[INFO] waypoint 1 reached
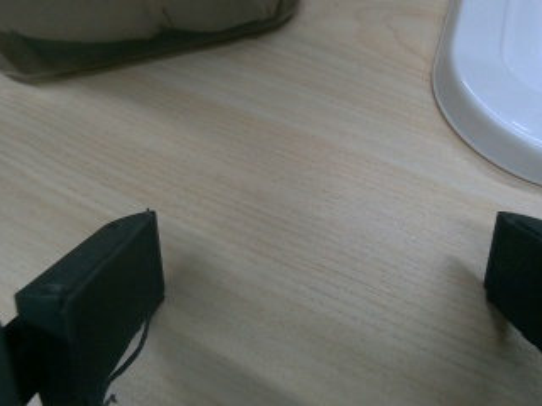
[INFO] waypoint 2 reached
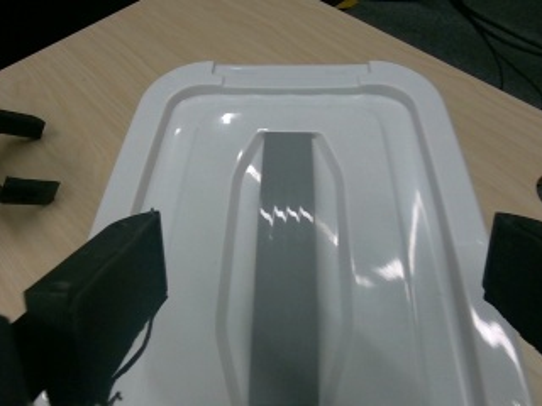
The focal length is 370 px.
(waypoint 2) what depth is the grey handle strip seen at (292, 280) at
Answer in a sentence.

From the lens, the grey handle strip seen at (292, 280) is about 272 mm away.

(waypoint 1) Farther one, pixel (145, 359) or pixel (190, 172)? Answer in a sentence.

Between pixel (190, 172) and pixel (145, 359), the one that lies farther from the camera is pixel (190, 172).

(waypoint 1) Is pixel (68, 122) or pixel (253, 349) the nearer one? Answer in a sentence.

The nearer to the camera, of pixel (68, 122) and pixel (253, 349), is pixel (253, 349).

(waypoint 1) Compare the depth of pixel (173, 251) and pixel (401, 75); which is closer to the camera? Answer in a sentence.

Between pixel (173, 251) and pixel (401, 75), the lens is nearest to pixel (173, 251).

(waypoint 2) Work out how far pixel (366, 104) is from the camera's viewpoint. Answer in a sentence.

Pixel (366, 104) lies at roughly 364 mm from the camera.

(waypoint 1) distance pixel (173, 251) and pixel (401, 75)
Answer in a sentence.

Pixel (173, 251) and pixel (401, 75) are 104 mm apart.

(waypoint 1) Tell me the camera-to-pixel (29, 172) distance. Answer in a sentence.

The z-distance from the camera to pixel (29, 172) is 124 mm.

